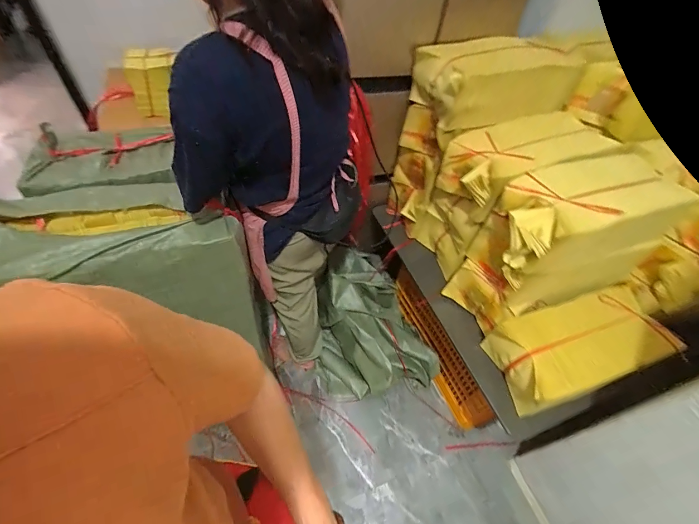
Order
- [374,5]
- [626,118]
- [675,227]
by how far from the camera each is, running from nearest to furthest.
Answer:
[675,227]
[626,118]
[374,5]

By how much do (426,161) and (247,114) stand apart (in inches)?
31.25

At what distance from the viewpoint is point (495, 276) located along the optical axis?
1.056m

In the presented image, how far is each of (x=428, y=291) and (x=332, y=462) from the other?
76.5 cm

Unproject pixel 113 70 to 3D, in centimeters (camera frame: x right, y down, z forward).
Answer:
(-97.7, -79.4, 138.6)

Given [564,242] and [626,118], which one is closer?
[564,242]

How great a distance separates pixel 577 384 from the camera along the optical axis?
88.2 cm

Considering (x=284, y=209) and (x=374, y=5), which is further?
(x=374, y=5)

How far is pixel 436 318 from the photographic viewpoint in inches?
56.73

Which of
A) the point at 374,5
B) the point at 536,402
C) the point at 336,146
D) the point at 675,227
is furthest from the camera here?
the point at 374,5

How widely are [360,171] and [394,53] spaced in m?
0.853

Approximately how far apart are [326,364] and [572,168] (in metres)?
1.143

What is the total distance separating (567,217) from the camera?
2.656 feet

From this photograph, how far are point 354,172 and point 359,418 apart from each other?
3.293 feet

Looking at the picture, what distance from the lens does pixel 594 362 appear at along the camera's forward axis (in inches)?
35.55

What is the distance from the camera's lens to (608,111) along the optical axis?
1118mm

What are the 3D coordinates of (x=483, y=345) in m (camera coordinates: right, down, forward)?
(0.437, 0.273, 1.089)

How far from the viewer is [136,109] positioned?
118.0 centimetres

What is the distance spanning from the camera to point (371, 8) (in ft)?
4.227

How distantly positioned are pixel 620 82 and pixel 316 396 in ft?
5.061

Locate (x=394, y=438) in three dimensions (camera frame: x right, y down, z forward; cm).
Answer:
(17.9, 69.7, 131.6)

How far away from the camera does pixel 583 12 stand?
1.090 meters
